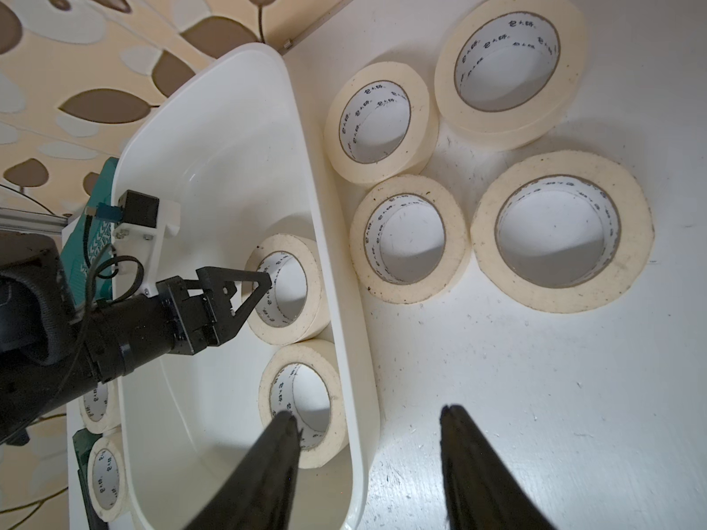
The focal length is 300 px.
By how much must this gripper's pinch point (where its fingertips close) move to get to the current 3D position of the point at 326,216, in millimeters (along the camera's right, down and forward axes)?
(-27, -90, 170)

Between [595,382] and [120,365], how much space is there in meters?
0.381

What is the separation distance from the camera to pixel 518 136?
24.4 centimetres

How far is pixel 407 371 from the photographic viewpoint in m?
0.300

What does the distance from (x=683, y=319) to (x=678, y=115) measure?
0.143m

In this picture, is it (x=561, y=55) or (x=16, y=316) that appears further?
(x=561, y=55)

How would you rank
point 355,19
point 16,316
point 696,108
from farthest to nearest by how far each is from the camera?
1. point 355,19
2. point 696,108
3. point 16,316

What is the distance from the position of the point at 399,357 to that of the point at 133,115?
548 millimetres

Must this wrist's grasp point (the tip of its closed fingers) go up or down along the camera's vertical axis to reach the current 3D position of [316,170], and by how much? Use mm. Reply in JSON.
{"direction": "up", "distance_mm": 131}

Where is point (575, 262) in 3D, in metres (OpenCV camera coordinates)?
(0.185, -0.002, 0.242)

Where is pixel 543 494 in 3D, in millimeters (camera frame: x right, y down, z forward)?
(156, 176, 243)

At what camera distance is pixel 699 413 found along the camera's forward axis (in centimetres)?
20.4

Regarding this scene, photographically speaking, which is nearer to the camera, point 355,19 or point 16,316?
point 16,316

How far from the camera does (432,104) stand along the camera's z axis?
279 millimetres

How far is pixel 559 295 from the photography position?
0.710ft

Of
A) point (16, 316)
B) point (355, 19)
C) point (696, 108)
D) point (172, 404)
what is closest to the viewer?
point (16, 316)

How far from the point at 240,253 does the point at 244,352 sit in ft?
0.410

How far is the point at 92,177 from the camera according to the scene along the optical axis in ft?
2.003

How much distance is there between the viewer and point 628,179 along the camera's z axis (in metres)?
0.201

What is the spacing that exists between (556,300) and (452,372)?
110 millimetres

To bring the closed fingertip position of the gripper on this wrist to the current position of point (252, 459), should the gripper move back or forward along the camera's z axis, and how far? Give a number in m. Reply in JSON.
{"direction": "back", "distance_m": 0.023}

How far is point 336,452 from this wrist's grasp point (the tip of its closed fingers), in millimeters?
227

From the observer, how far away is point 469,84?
0.289 m

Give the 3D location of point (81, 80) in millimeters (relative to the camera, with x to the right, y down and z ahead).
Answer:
(-380, -240, 419)

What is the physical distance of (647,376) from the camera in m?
0.217

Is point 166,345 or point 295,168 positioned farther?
point 295,168

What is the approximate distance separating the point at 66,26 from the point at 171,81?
0.114 meters
